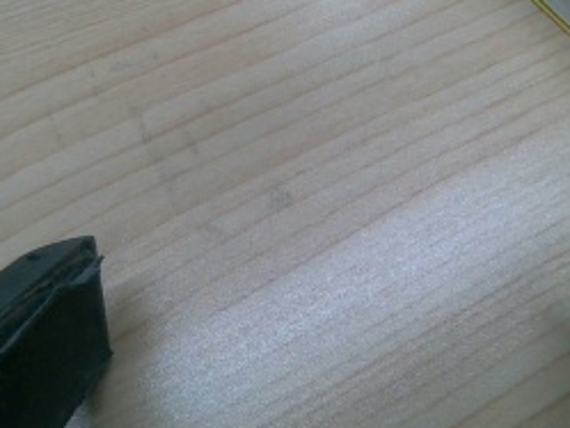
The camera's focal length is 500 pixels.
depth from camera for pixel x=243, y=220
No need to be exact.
4 in

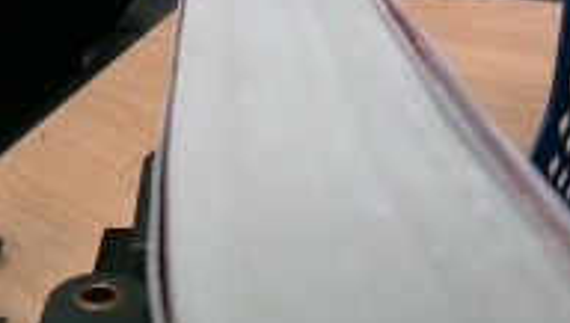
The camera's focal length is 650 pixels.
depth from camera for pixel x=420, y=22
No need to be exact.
22 in

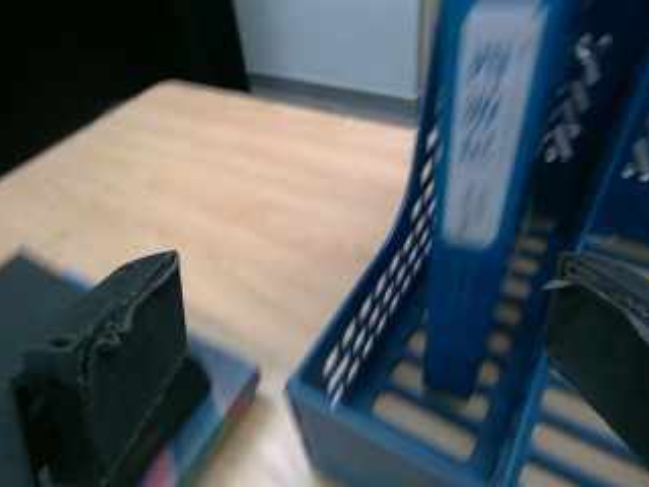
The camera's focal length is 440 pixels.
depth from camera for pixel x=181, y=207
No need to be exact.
16 in

